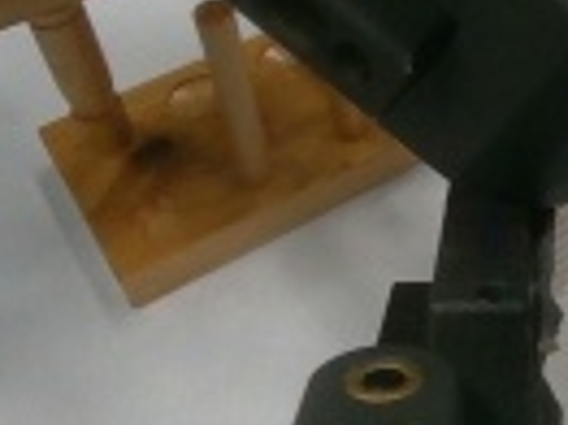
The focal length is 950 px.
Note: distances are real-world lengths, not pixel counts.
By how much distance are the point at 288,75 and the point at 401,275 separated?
77 mm

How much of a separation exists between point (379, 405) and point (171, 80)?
249mm

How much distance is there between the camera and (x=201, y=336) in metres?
0.264

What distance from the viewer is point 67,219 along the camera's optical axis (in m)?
0.299

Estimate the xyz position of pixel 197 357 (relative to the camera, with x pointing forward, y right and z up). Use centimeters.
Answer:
(26.0, -2.1, -3.8)

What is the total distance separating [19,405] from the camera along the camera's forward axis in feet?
0.854

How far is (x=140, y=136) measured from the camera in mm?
293

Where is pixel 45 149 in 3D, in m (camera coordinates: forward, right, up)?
(0.319, -0.071, 0.020)

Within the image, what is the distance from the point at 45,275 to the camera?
0.287 meters

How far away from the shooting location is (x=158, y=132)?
0.294 m

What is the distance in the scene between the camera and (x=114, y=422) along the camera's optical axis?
0.252m

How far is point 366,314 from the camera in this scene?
0.847 ft

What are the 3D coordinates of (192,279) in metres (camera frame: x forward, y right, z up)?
(0.274, -0.023, -0.018)

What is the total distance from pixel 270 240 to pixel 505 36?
22.0 cm

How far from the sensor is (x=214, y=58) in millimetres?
238

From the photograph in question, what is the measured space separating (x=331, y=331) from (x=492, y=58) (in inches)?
7.93

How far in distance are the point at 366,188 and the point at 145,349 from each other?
76mm
